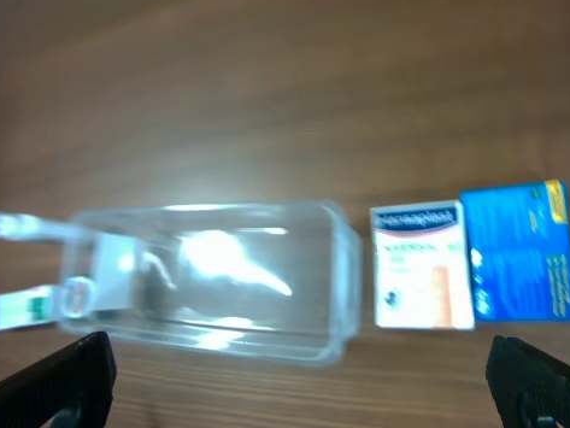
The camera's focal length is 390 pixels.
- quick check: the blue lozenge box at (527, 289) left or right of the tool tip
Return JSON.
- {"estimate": "right"}
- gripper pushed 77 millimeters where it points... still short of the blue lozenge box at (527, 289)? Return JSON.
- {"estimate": true}
